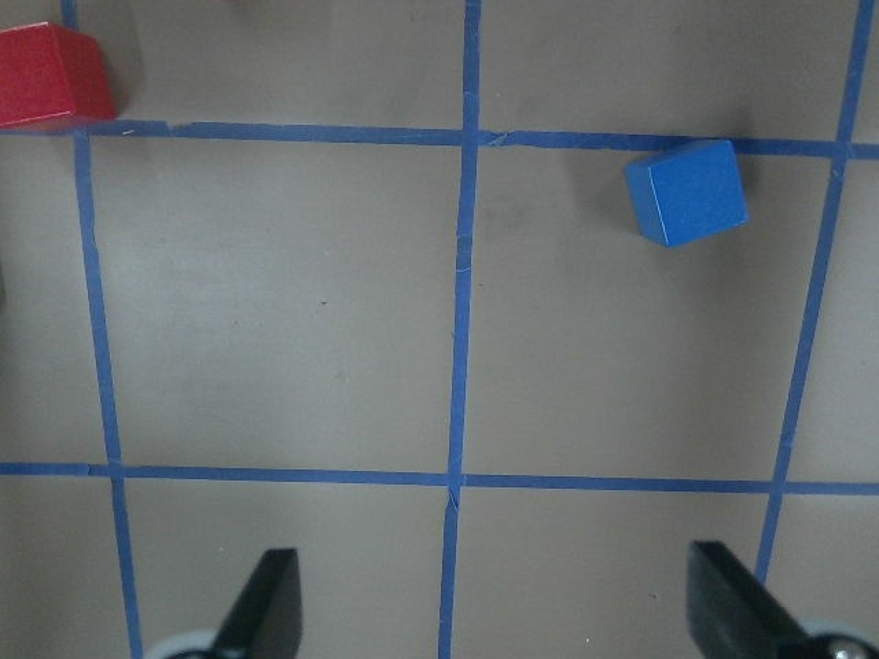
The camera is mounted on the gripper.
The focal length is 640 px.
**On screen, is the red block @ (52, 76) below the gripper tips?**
No.

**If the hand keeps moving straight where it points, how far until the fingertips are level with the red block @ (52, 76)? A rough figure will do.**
0.21 meters.

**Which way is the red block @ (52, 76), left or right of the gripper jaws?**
Left.

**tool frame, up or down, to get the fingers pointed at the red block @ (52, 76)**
Up.

